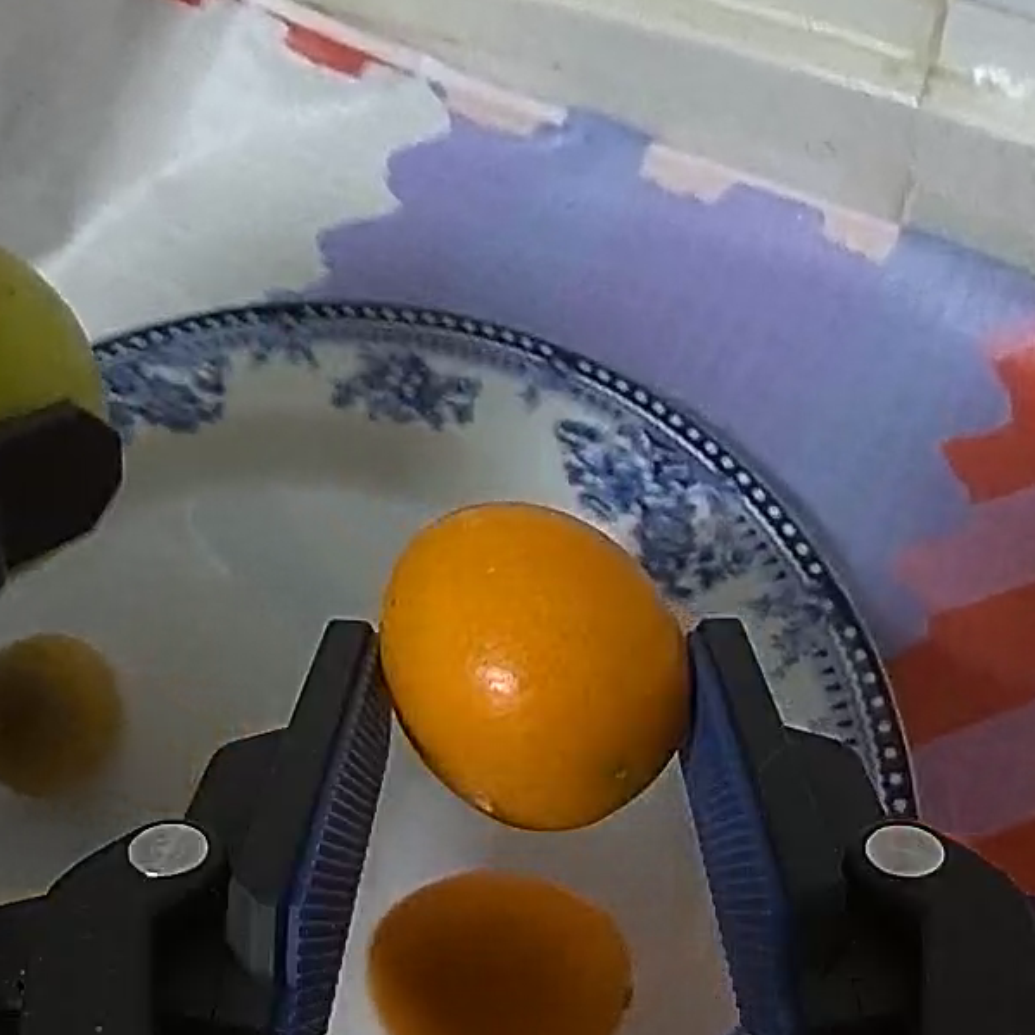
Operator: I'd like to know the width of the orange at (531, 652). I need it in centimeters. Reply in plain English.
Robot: 3.0 cm or so.
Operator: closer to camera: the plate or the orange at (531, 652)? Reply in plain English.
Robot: The orange is nearer the lens.
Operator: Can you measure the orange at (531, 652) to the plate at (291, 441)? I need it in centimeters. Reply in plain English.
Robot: It's about 11.4 cm.
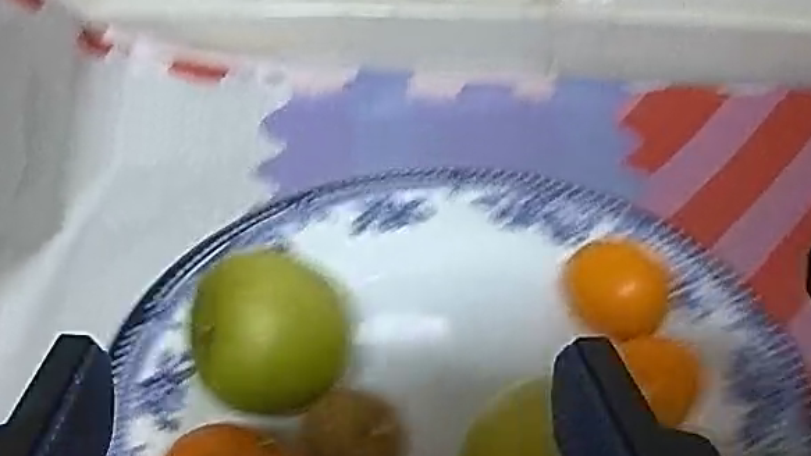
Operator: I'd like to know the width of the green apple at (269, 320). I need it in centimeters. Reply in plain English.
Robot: 4.5 cm or so.
